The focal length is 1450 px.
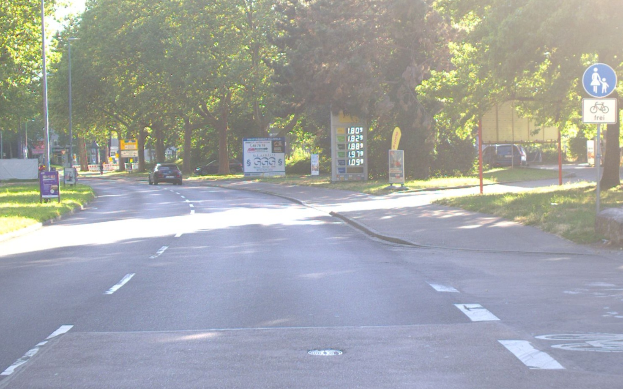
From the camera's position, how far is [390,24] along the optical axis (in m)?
62.5

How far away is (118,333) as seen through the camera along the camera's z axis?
13.0 m

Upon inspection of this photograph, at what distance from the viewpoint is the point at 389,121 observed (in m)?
71.9

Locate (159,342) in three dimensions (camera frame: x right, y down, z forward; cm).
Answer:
(-127, 123, 1211)

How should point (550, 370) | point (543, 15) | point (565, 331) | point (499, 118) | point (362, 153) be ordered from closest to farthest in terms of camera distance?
point (550, 370), point (565, 331), point (543, 15), point (499, 118), point (362, 153)

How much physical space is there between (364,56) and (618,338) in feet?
193

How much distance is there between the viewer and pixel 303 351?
37.5ft

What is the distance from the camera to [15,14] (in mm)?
69957

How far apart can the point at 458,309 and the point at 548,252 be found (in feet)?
30.1

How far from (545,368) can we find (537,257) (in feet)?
41.0

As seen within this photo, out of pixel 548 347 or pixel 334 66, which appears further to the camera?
pixel 334 66

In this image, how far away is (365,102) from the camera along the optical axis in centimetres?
7149

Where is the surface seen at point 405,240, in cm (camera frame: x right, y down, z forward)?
(165, 82, 2566)

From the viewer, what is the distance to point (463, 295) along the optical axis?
16.0 metres

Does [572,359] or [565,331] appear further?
[565,331]

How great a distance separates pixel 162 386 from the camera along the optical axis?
962 cm

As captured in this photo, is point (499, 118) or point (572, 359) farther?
point (499, 118)

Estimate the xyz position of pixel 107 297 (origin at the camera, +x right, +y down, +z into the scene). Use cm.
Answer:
(-228, 114, 1623)

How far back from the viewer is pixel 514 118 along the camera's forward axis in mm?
45886

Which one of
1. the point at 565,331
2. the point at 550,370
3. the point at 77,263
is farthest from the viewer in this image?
the point at 77,263

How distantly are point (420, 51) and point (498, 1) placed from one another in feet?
80.3

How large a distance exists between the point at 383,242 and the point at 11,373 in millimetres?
16100

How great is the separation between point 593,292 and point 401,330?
428cm
